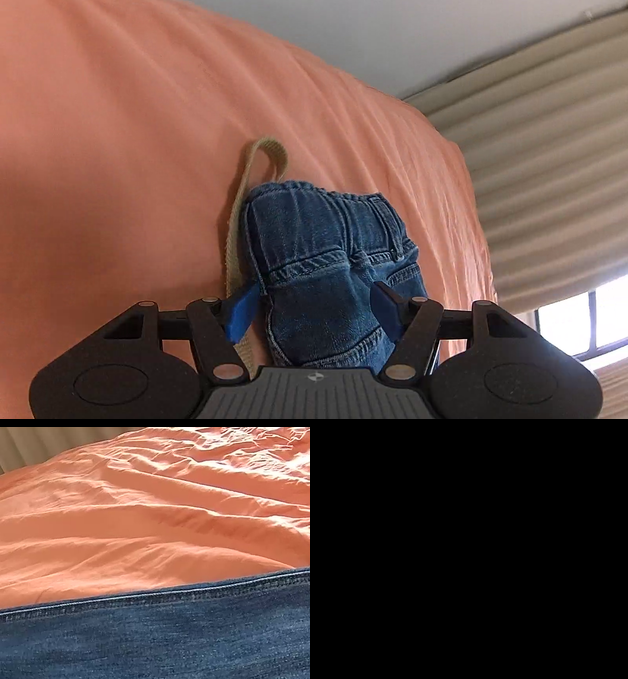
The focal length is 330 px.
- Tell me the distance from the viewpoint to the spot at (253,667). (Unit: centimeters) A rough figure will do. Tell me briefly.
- That's 20 centimetres.
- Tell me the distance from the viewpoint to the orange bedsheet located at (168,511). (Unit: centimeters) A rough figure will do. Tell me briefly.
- That's 40 centimetres.
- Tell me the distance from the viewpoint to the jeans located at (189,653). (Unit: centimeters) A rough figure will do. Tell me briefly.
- That's 23 centimetres.
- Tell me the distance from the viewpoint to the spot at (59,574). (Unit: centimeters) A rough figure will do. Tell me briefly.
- That's 37 centimetres.
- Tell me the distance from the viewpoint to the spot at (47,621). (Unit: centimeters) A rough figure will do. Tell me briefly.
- That's 30 centimetres.
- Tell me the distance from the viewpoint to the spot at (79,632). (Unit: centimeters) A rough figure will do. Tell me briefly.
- That's 27 centimetres.
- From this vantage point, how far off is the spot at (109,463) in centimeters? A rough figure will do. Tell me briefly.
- I'd estimate 70 centimetres.
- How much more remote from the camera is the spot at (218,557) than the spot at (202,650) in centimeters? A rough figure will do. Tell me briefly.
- 9 centimetres.
